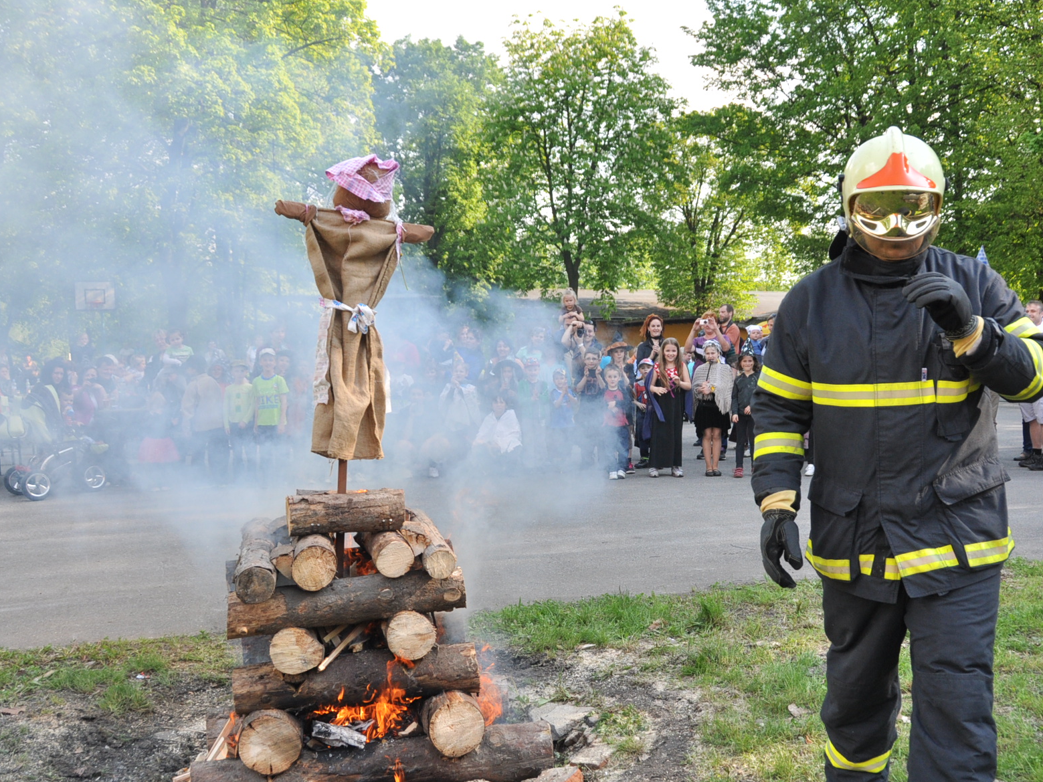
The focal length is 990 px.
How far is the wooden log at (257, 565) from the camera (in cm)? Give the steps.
Edge pixels: (257, 517), (256, 603)
Physical size ≈ 35.5 cm
Size in the image = √((257 − 256)² + (603 − 517)²) = 86 px
Distance from the camera = focal length × physical size / size in the image = 990 × 35.5 / 86 = 408.7 cm
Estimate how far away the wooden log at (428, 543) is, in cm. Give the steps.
Edge pixels: (407, 510), (452, 573)
Physical size ≈ 33.8 cm
Size in the image = √((452 − 407)² + (573 − 510)²) = 77 px
Distance from the camera = focal length × physical size / size in the image = 990 × 33.8 / 77 = 434.6 cm
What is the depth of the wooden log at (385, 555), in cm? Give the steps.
Edge pixels: (367, 532), (398, 577)
Physical size ≈ 23.7 cm
Size in the image = √((398 − 367)² + (577 − 532)²) = 55 px
Distance from the camera = focal length × physical size / size in the image = 990 × 23.7 / 55 = 426.6 cm
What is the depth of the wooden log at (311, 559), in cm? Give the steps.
Edge pixels: (313, 534), (313, 591)
Physical size ≈ 24.0 cm
Size in the image = 591 − 534 = 57 px
Distance from the camera = focal length × physical size / size in the image = 990 × 24.0 / 57 = 416.8 cm
